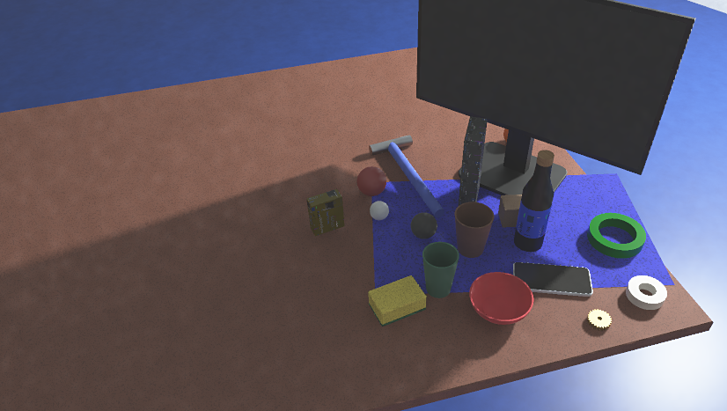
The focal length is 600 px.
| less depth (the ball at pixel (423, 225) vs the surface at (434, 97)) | the ball at pixel (423, 225) |
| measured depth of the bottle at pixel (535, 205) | 118cm |
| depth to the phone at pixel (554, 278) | 119cm |
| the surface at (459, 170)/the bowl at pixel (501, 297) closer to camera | the bowl at pixel (501, 297) |
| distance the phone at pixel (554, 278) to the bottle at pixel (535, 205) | 15cm |
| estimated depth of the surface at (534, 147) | 153cm |
